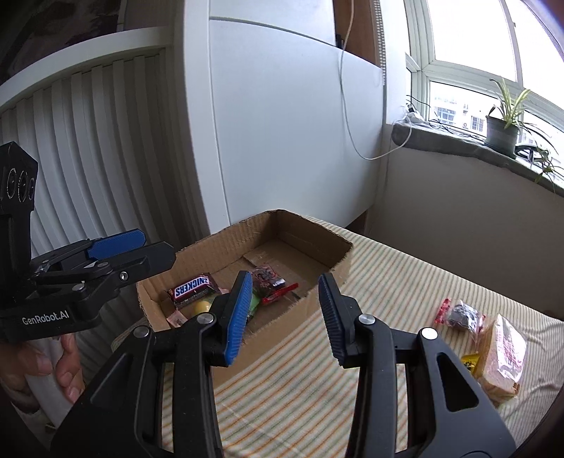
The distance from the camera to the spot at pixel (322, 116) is 16.1 inches.
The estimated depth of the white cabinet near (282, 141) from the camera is 14.0 inches.
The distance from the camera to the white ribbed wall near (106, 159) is 10.1 inches.
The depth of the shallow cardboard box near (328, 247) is 12.3 inches.
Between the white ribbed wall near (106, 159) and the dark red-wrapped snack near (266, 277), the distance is 12.6 inches.
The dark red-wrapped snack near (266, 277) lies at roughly 10.6 inches from the camera.
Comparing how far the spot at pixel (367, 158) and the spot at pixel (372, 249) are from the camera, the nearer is the spot at pixel (372, 249).
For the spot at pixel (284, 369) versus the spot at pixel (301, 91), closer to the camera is the spot at pixel (284, 369).
